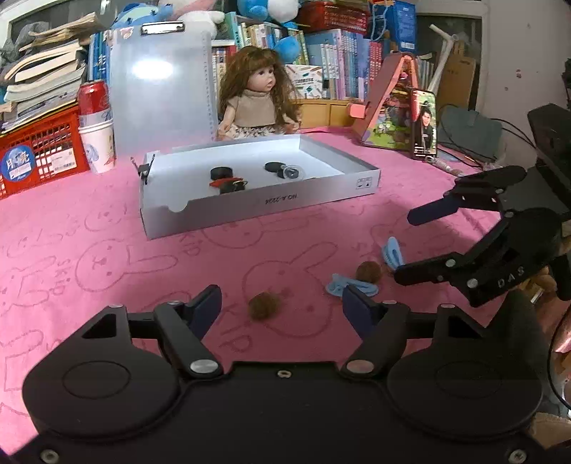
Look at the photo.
* **the doll at x=258, y=104 / the upright blue clip at x=392, y=252 distance (millimeters):** 452
* **the brown pompom at x=263, y=306 distance from lens (millimeters):** 170
* **closer to camera (the upright blue clip at x=392, y=252 vs the white tray at x=271, y=205):** upright blue clip
* **distance between the brown pompom at x=263, y=306 and the white tray at x=271, y=205 (millimeters):** 140
* **farther target (point x=116, y=266, the doll at x=258, y=104):** doll at x=258, y=104
* **the pink cloth at x=107, y=257 distance from point x=359, y=144 (millimeters):** 579
* **point x=236, y=241 distance from lens (millimeters):** 250
